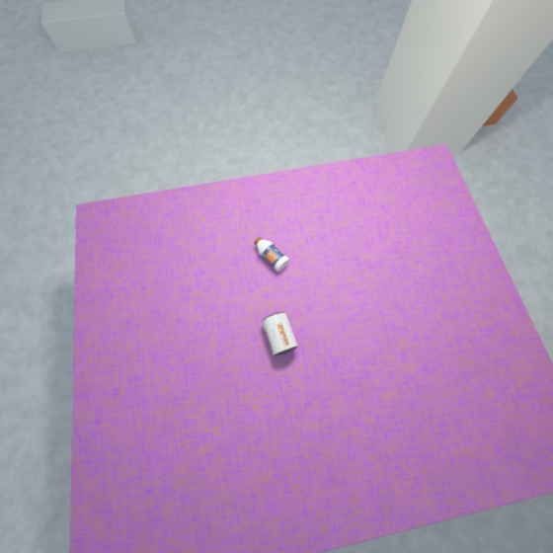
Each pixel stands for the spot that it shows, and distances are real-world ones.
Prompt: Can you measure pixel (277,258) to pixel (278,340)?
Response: 25.4 centimeters

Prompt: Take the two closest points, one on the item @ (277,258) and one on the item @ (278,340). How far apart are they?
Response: 13.7 centimeters

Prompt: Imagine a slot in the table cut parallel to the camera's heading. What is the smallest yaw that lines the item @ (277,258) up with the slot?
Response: 45°

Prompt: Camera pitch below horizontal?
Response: 71°

